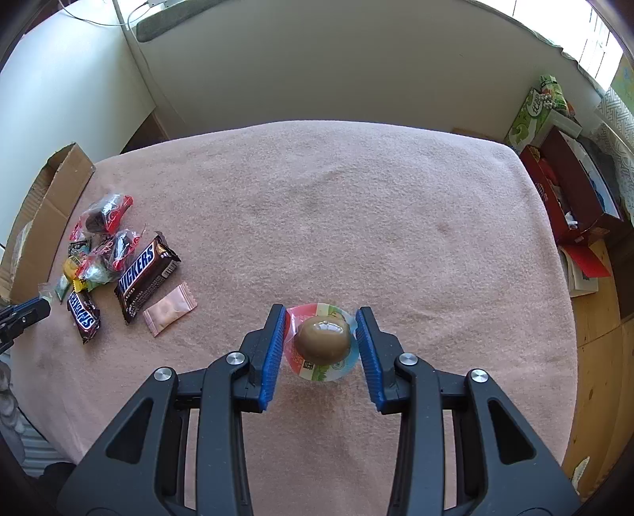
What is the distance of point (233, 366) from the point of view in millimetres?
70

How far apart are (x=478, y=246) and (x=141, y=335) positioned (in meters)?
0.27

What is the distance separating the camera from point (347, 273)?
0.521 feet

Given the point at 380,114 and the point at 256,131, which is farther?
the point at 380,114

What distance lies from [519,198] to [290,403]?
26.3 cm

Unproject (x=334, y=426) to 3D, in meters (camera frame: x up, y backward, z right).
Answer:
(-0.101, -0.114, 0.009)

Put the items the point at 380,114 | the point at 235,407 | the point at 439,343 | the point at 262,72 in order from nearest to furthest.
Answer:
the point at 235,407 < the point at 439,343 < the point at 262,72 < the point at 380,114

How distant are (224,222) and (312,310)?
11.2cm

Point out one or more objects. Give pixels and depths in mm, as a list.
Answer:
- packaged brown egg [323,341]: 103 mm
- pink sachet [170,309]: 150 mm

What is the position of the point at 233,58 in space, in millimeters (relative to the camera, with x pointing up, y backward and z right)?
(491, -449, -216)

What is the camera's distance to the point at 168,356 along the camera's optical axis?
0.455 ft

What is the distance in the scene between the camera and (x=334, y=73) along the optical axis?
50.1cm

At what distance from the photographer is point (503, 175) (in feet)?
0.63

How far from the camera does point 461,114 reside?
552mm

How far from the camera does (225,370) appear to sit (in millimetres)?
67

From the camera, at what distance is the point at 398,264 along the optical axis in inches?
6.28

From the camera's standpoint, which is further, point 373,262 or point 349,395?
point 373,262

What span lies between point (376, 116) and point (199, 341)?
27.40 inches
